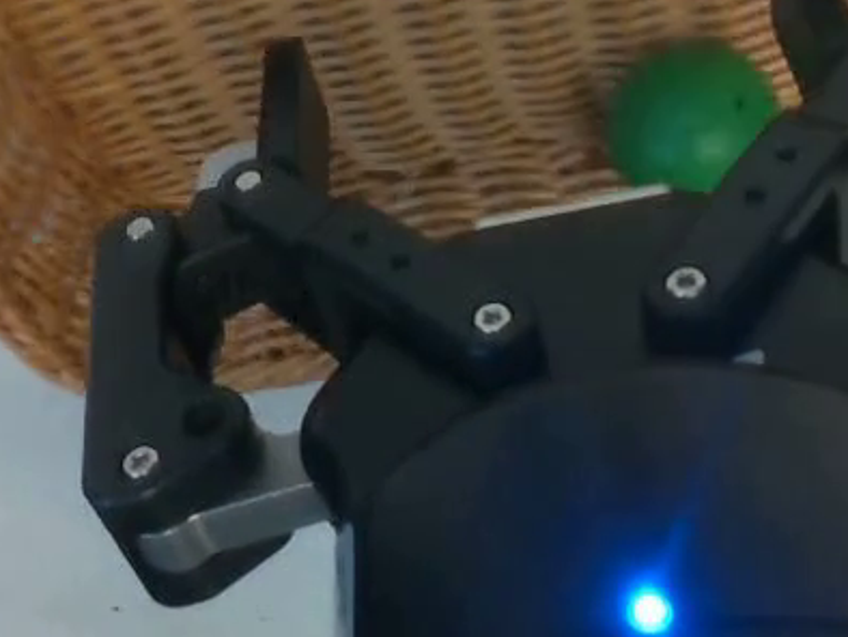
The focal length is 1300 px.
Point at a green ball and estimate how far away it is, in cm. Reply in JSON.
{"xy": [689, 108], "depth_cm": 32.2}
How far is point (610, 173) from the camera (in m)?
0.364
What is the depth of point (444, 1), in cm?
34.0
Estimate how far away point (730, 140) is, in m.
0.318
